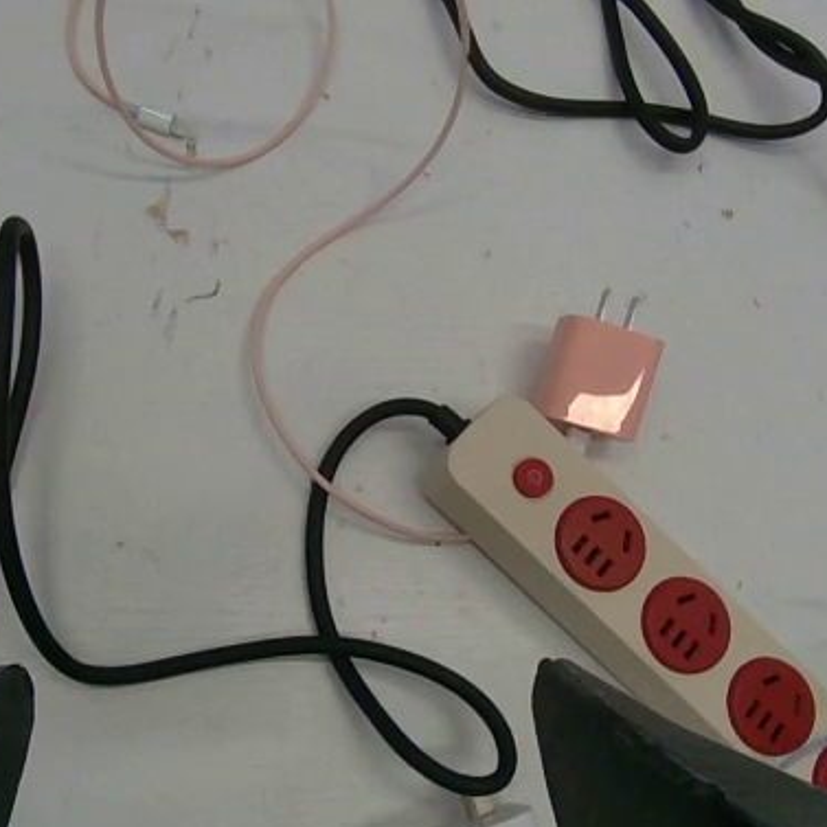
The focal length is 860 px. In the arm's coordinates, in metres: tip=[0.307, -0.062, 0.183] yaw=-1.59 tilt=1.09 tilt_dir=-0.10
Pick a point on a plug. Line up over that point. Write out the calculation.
Plug: at (597, 376)
Where the gripper would land: (228, 710)
Error right in the image ≈ 0.140 m
Error up in the image ≈ 0.130 m
Image right, in the arm's axes = (cos(yaw), sin(yaw)) = (cos(-1.59), sin(-1.59)) = (-0.019, -1.000)
Image up, in the arm's axes = (-sin(yaw), cos(yaw)) = (1.000, -0.019)
Move = error right × image right + error up × image up = 0.140 × (-0.019, -1.000) + 0.130 × (1.000, -0.019) = (0.127, -0.142) m
Goal = tip + move = (0.307, -0.062) + (0.127, -0.142) = (0.434, -0.204) m
Distance to move = √(0.127² + (-0.142)²) = 0.191 m
Already lined up (within 0.02 m)? 0.191 ≥ 0.02, so no
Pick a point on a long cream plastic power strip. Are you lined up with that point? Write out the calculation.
Long cream plastic power strip: at (516, 485)
Where the gripper would land: (228, 710)
Error right in the image ≈ 0.101 m
Error up in the image ≈ 0.081 m
Image right, in the arm's axes = (cos(yaw), sin(yaw)) = (cos(-1.59), sin(-1.59)) = (-0.019, -1.000)
Image up, in the arm's axes = (-sin(yaw), cos(yaw)) = (1.000, -0.019)
Move = error right × image right + error up × image up = 0.101 × (-0.019, -1.000) + 0.081 × (1.000, -0.019) = (0.079, -0.103) m
Goal = tip + move = (0.307, -0.062) + (0.079, -0.103) = (0.386, -0.165) m
Distance to move = √(0.079² + (-0.103)²) = 0.130 m
Lined up (within 0.02 m)? 0.130 ≥ 0.02, so no
